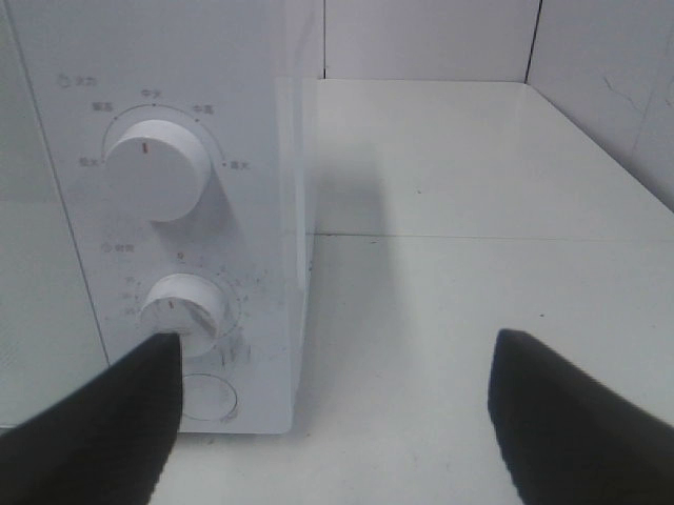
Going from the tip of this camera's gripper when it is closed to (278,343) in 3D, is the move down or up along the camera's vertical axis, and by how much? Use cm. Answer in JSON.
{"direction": "down", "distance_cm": 2.5}

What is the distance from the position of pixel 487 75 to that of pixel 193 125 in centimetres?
93.9

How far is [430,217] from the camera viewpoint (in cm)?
56.4

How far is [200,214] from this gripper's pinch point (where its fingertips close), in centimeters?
12.9

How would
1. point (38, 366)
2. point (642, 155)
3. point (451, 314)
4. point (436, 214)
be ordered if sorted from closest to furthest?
point (38, 366), point (451, 314), point (436, 214), point (642, 155)

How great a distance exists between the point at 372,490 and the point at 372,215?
31.9 cm

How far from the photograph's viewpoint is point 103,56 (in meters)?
0.196

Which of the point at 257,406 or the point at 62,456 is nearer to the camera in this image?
the point at 62,456

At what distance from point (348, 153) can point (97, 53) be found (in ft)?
1.746

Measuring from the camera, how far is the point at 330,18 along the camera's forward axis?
3.175 feet

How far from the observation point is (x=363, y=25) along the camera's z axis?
97.7cm

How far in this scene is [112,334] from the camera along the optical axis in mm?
264

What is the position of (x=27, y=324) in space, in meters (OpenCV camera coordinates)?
(-0.152, 0.046, 0.262)

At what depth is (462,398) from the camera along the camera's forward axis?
350 mm

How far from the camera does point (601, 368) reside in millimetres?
378

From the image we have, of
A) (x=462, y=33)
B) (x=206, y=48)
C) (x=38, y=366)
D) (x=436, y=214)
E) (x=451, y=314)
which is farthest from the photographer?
(x=462, y=33)

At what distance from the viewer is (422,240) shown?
1.713 ft

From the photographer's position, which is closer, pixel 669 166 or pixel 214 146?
pixel 214 146

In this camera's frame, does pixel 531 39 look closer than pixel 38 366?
No

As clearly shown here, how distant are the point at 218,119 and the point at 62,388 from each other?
0.180 m

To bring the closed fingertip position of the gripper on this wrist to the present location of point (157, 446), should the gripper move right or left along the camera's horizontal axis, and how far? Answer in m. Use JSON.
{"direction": "left", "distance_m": 0.035}

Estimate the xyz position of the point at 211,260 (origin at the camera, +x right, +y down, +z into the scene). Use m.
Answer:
(-0.057, 0.013, 0.240)

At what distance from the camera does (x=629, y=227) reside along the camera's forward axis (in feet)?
1.823

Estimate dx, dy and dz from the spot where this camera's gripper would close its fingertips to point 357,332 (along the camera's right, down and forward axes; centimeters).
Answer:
(1.6, 4.6, 28.2)

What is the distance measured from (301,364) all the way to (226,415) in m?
0.089

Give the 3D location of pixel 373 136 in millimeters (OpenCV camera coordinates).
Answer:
(54, -141, 774)

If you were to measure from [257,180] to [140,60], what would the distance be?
62 millimetres
